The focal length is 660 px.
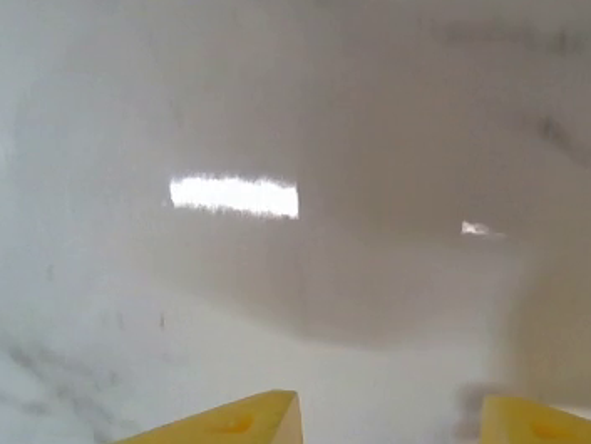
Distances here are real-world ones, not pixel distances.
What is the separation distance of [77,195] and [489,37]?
66mm

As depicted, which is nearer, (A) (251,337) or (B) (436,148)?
(B) (436,148)

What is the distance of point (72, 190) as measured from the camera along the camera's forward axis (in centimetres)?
10.5

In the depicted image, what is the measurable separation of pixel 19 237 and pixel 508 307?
7.9 cm

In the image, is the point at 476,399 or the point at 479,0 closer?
the point at 479,0

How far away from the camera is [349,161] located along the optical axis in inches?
3.38

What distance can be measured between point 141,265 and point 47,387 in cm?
4.2

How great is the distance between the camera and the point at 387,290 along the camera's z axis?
95mm

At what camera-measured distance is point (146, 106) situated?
92mm

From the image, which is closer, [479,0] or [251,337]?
[479,0]

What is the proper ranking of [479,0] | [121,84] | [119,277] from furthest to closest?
[119,277], [121,84], [479,0]

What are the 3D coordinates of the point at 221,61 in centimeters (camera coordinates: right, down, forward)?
(-0.9, -2.0, 8.5)

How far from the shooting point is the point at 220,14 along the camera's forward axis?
0.081 metres

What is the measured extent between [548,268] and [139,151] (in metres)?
0.059

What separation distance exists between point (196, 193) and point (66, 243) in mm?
28

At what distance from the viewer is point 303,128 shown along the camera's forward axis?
0.085 metres

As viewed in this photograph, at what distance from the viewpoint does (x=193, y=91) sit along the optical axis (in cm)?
8.8

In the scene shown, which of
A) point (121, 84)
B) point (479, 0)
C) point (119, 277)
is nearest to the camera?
point (479, 0)

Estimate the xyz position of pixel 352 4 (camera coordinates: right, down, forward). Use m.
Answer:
(0.007, -0.025, 0.075)

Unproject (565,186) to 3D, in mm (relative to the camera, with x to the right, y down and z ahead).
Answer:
(33, -4, 77)

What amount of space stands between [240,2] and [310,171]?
0.023 m

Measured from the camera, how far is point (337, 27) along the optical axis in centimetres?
7.7

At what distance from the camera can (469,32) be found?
0.234 feet
